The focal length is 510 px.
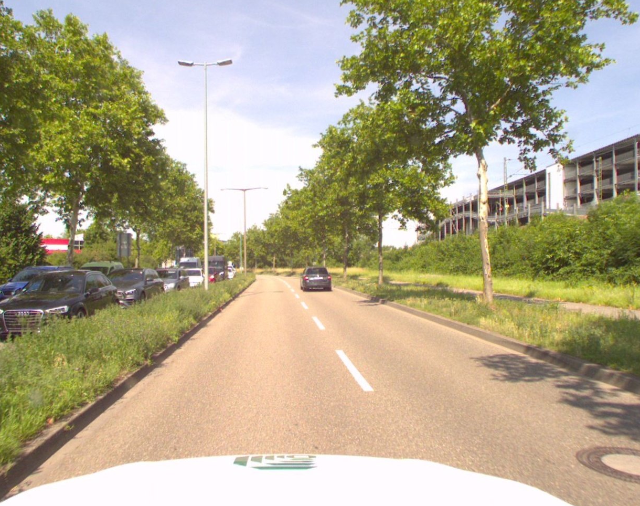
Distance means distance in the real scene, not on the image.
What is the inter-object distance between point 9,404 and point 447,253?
53.7 meters

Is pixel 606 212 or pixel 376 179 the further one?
pixel 606 212

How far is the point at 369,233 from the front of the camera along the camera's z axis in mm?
45842

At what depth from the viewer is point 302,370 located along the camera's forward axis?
24.7 ft

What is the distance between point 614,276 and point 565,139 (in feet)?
37.7

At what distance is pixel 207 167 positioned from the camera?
21.5m

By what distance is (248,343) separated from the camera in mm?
10278

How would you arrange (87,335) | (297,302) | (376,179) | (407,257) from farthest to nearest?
(407,257), (376,179), (297,302), (87,335)

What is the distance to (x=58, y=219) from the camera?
101 ft

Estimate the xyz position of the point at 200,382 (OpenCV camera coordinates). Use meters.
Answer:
(-1.67, 1.74, 6.78)

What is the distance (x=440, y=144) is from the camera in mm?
17890

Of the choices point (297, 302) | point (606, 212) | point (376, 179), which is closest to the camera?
point (297, 302)

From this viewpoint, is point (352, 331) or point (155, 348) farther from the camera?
point (352, 331)

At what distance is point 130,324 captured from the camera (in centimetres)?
812

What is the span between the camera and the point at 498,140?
15.7m

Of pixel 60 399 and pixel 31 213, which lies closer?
pixel 60 399

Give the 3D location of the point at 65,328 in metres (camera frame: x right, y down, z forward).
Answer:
(-3.37, 0.97, 6.34)

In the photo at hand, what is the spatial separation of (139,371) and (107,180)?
75.2ft

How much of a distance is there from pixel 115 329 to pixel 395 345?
205 inches

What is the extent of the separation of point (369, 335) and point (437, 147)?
358 inches

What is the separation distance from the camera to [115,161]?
24.4 metres

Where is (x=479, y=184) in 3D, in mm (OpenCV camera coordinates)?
(4543, -1953, 15455)

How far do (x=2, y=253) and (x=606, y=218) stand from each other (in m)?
39.5
